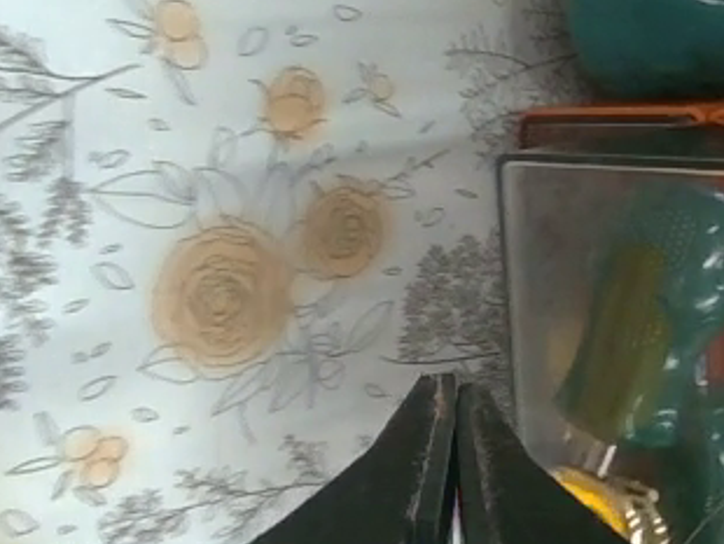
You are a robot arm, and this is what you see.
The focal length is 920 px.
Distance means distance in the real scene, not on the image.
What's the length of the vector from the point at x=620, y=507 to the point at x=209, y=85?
0.145 meters
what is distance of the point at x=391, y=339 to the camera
0.284 meters
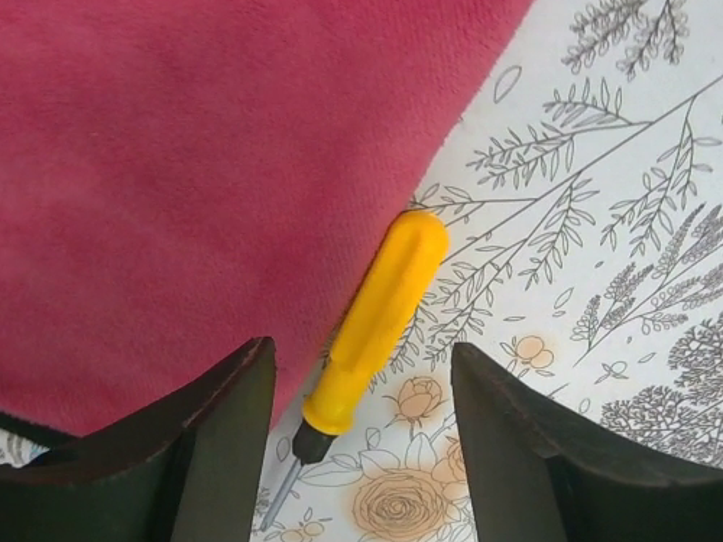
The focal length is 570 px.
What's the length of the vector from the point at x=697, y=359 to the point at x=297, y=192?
0.162 meters
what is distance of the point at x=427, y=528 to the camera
0.240 meters
